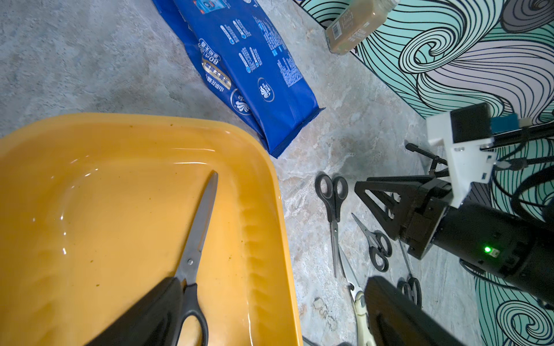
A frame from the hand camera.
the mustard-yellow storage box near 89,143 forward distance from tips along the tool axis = 5.6 centimetres
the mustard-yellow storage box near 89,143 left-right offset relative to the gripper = left by 11.6 centimetres
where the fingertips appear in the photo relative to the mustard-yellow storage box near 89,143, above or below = below
